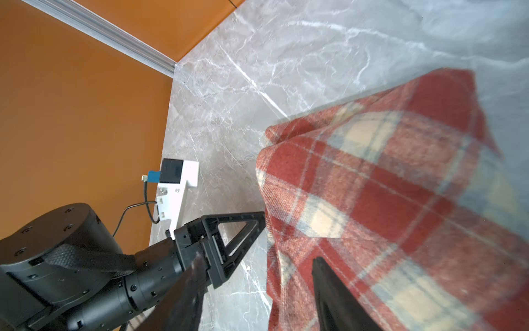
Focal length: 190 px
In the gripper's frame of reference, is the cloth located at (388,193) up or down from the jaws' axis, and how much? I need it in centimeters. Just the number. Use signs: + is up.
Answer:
+0.4
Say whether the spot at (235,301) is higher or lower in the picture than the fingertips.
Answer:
Lower
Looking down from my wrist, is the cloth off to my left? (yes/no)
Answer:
No
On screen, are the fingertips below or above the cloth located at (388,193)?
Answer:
Below
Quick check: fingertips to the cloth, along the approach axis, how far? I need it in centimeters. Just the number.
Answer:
5.1
